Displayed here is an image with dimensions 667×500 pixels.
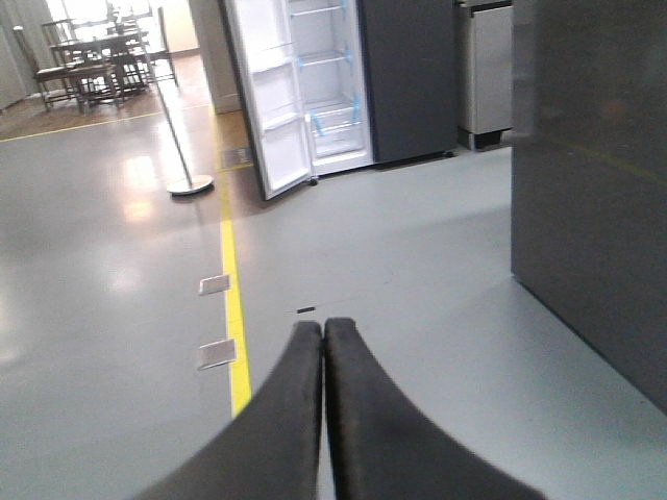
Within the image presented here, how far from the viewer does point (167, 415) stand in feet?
4.61

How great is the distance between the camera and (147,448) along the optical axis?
1.31m

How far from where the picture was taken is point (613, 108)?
112.4 cm

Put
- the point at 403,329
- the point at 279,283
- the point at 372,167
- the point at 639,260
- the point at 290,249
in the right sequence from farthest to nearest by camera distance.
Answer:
the point at 372,167 > the point at 290,249 > the point at 279,283 > the point at 403,329 > the point at 639,260

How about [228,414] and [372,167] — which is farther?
[372,167]

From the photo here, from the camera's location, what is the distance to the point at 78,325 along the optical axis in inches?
74.60

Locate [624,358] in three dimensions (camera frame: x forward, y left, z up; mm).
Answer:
(1278, -748, -321)

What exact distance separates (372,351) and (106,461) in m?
0.75

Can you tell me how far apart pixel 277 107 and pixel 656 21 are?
1780mm

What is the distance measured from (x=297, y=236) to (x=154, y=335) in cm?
76.5

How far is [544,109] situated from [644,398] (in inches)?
29.43

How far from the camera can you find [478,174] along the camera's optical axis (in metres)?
2.62

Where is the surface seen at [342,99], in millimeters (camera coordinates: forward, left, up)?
(3157, -132, 791)

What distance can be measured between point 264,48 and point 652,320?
1902 millimetres

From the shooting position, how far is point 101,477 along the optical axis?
1.25 metres

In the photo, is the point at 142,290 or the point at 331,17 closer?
the point at 142,290

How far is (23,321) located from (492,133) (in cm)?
249.6

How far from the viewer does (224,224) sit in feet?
8.31

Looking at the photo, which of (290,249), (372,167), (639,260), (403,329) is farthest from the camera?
(372,167)

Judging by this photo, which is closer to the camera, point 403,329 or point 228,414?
point 228,414

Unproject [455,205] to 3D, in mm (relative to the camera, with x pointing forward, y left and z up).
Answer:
(2317, -607, 102)

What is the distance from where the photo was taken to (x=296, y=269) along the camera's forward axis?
2.01m

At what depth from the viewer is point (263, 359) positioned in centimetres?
154.6
